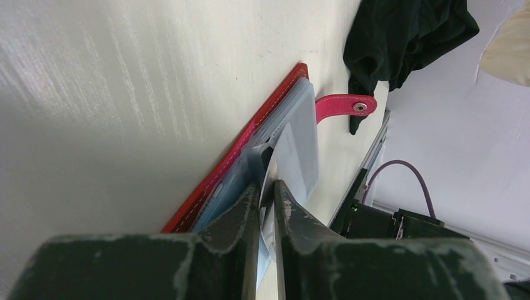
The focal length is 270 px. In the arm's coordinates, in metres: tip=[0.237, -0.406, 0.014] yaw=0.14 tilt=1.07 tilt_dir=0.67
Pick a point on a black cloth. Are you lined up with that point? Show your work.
Black cloth: pixel (405, 32)
Going straight down, the gripper lands at: (252, 180)
Error right in the picture: about 0.224 m
Error up in the picture: about 0.075 m
Picture right, in the arm's axes = (cos(yaw), sin(yaw)) = (cos(0.14), sin(0.14)) = (0.990, 0.140)
Picture up, in the arm's axes = (-sin(yaw), cos(yaw)) = (-0.140, 0.990)
Move = error right * picture right + error up * picture up = 0.224 * (0.990, 0.140) + 0.075 * (-0.140, 0.990) = (0.211, 0.106) m
Target = tip + move = (0.237, -0.406) + (0.211, 0.106) = (0.448, -0.300) m
Distance to move = sqrt(0.211^2 + 0.106^2) = 0.236 m
Lined up (within 0.02 m)? 0.236 >= 0.02, so no
